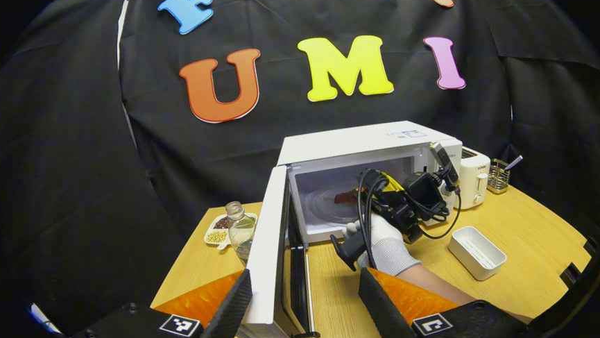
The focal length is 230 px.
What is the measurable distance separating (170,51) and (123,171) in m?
0.523

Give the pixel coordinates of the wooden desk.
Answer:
(534, 250)

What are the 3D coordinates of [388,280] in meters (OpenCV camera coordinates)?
(0.054, 0.079, 0.114)

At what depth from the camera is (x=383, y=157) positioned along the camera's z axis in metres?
0.410

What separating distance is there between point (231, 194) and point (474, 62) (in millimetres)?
1268

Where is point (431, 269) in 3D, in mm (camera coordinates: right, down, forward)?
(261, 227, 344)

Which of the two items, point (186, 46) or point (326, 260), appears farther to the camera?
point (186, 46)

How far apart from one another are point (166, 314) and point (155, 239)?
0.817 meters

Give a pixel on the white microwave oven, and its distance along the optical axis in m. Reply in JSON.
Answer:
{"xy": [367, 146], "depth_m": 0.432}

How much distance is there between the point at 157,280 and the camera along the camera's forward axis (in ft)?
2.062

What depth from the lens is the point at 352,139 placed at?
0.511 metres

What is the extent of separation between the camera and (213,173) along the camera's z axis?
774mm

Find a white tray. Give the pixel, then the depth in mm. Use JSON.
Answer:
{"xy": [477, 252], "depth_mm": 338}

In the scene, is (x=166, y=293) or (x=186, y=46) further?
(x=186, y=46)

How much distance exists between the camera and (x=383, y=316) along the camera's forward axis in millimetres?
87

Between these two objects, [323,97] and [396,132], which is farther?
[323,97]

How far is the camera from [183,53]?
0.633 metres

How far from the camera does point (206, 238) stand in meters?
0.551

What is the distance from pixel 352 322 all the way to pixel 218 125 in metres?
0.755

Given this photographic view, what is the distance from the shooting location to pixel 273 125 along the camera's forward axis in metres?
0.774
